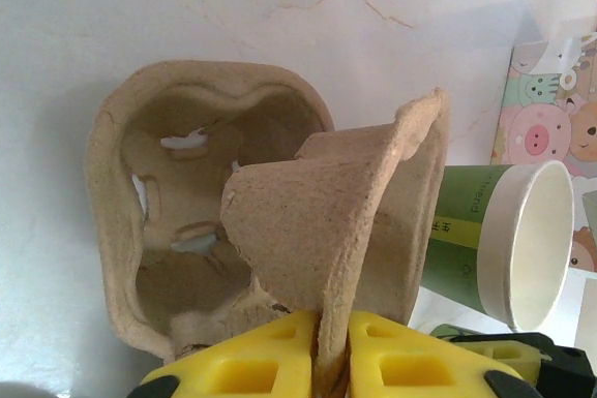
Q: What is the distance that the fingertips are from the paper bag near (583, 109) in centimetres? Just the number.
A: 35.2
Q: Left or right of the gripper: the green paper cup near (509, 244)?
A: right
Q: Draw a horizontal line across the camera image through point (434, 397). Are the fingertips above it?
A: yes
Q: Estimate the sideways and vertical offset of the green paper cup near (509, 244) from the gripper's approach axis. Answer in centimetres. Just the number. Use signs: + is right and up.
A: [7.5, -2.6]
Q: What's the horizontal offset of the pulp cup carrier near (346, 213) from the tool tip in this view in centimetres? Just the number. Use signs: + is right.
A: 0.3
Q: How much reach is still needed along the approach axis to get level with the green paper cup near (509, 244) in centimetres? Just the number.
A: 7.3
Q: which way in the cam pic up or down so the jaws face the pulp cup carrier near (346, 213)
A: up
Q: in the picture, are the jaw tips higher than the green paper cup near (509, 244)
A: no
